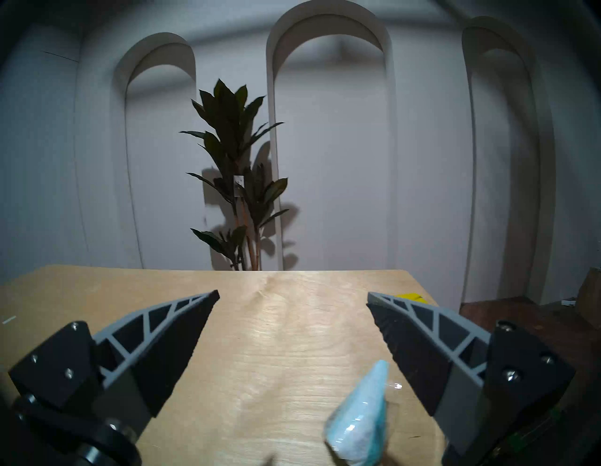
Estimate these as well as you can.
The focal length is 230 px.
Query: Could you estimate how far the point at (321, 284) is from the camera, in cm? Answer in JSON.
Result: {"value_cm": 48}
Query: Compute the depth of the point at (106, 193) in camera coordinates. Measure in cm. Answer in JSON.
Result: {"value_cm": 163}
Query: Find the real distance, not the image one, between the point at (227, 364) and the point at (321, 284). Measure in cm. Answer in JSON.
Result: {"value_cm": 26}
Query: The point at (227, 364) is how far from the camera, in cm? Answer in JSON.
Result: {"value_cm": 27}
